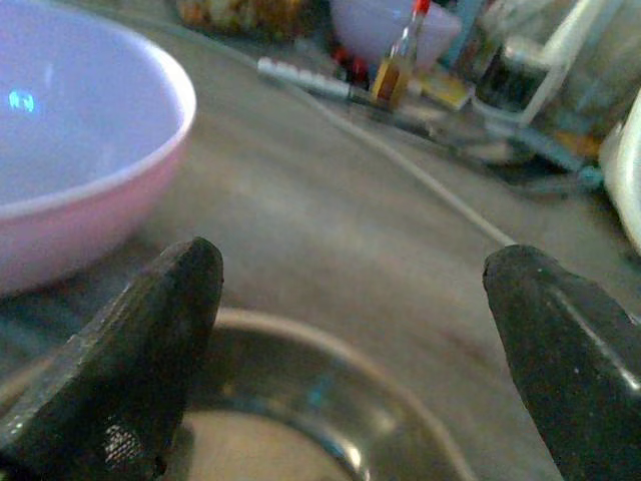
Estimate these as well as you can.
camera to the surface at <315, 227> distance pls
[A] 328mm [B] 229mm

[B]

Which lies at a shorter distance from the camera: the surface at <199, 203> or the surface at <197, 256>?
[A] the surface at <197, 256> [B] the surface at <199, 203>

[A]

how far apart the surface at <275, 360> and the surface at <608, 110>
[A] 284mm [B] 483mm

[B]

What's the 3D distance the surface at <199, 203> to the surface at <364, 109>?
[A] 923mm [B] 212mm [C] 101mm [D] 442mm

[B]

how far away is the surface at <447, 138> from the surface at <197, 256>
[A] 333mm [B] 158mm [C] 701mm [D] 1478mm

[A]

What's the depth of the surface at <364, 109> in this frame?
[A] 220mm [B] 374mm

[B]

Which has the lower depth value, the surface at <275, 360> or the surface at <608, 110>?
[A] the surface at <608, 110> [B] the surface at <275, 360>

[B]

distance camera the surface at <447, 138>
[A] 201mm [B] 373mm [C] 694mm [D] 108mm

[B]

